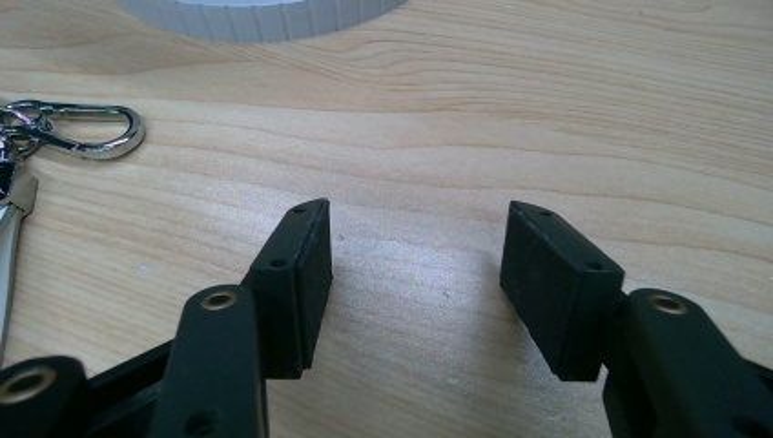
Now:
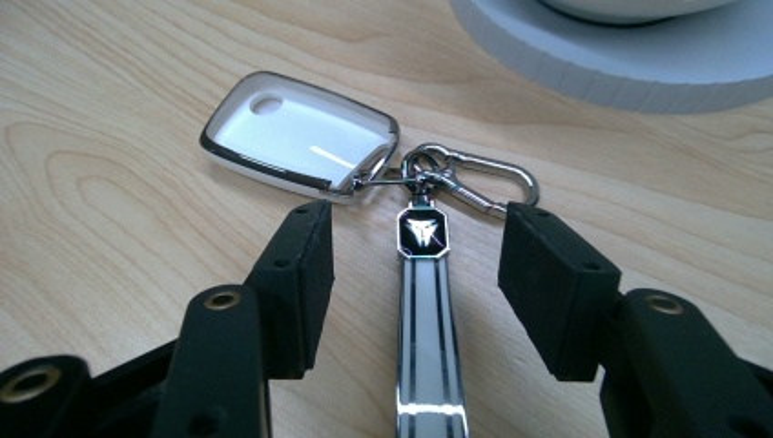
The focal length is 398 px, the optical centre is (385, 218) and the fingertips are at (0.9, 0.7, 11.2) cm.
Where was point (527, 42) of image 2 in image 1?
out of view
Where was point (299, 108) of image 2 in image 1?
out of view
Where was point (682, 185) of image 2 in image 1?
[294, 97]
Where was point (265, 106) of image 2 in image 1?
out of view
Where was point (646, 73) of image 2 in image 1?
[244, 0]
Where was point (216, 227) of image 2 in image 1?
out of view
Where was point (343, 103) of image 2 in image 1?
out of view
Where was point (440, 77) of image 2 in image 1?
[69, 41]
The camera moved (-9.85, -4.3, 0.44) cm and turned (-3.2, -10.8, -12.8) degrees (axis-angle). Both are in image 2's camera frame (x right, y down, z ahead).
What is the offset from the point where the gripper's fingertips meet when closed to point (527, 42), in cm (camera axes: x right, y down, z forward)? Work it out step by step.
Match in image 1: out of view, so can't triangulate
Estimated depth ≈ 15.5 cm
Right of the camera = (x - centre x) * depth / focal length = (527 - 385) * 15.5 / 398 = 5.5 cm
Down from the camera = (y - centre y) * depth / focal length = (42 - 218) * 15.5 / 398 = -6.9 cm
From the fingertips = (right, down, depth) - fingertips = (5.5, -6.9, 15.5) - (0.9, 0.7, 11.2) = (4.6, -7.6, 4.3) cm
Between the fingers? no
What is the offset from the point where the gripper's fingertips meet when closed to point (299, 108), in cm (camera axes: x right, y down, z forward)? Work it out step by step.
Match in image 1: out of view, so can't triangulate
Estimated depth ≈ 15.1 cm
Right of the camera = (x - centre x) * depth / focal length = (299 - 385) * 15.1 / 398 = -3.3 cm
Down from the camera = (y - centre y) * depth / focal length = (108 - 218) * 15.1 / 398 = -4.2 cm
From the fingertips = (right, down, depth) - fingertips = (-3.3, -4.2, 15.1) - (0.9, 0.7, 11.2) = (-4.2, -4.9, 3.9) cm
Between the fingers? no
